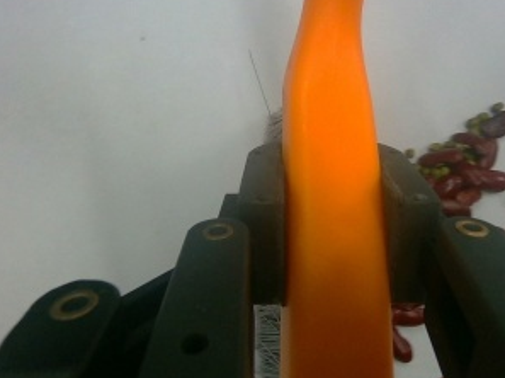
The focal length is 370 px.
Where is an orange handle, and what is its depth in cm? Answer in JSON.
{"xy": [337, 319], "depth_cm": 7.9}
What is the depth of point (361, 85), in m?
0.097
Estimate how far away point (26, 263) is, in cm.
14.7
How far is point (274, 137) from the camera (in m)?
0.158
